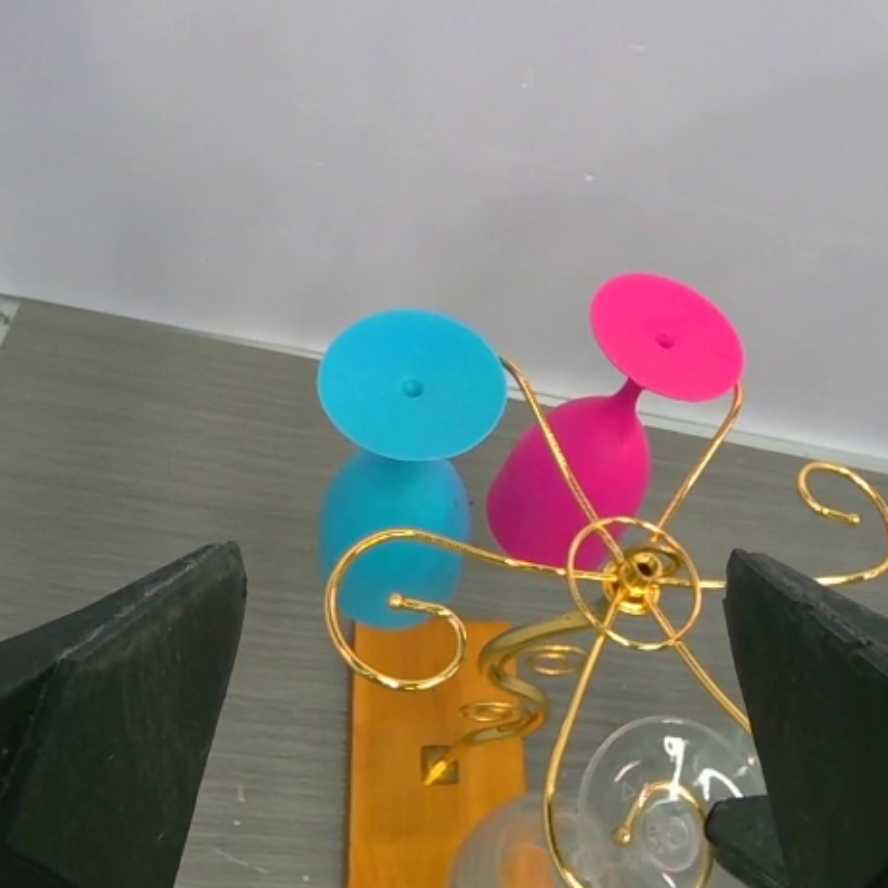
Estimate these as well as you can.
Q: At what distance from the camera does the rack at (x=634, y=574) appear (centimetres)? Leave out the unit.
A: 31.6
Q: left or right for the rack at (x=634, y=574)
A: right
